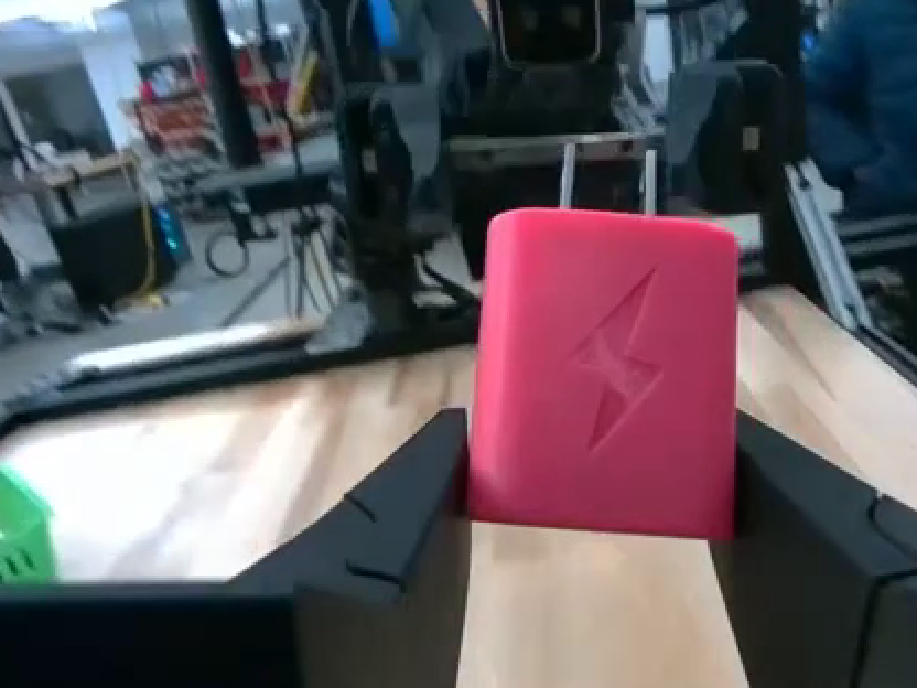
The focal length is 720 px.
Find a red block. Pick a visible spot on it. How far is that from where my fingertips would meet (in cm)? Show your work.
Where the fingertips would meet: pixel (595, 433), depth ≈ 11.0 cm
Red block: pixel (602, 446), depth ≈ 8.0 cm
Forward = object depth − fingertip depth = 8.0 − 11.0 = -3.0 cm
Right of the fingertips ≈ -0.2 cm
Down from the fingertips ≈ -0.4 cm
Straight-line distance = √(forward² + right² + down²) = √((-3.0)² + (-0.2)² + (-0.4)²) = 3.0 cm
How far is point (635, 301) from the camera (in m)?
0.083
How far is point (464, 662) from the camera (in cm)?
30.6
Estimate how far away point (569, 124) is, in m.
0.299
